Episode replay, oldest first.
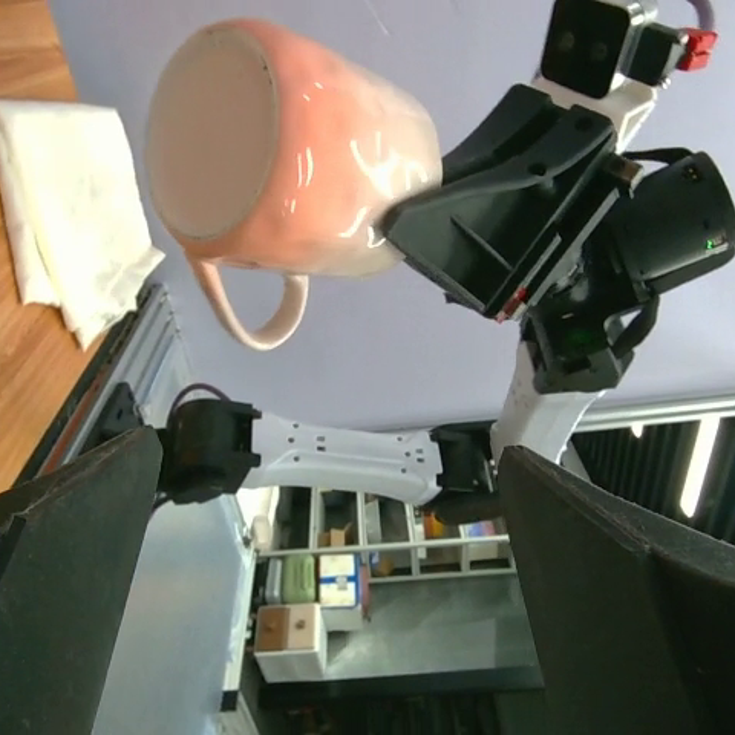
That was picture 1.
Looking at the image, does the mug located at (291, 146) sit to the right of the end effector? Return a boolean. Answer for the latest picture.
False
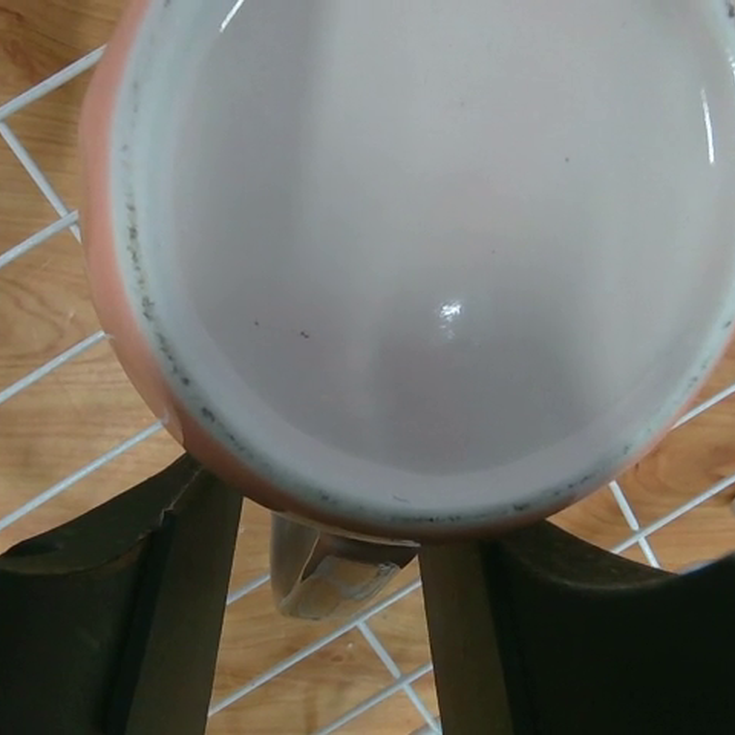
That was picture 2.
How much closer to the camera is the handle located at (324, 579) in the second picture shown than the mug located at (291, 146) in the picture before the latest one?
63 millimeters.
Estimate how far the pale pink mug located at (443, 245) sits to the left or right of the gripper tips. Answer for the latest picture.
16 millimeters to the right.
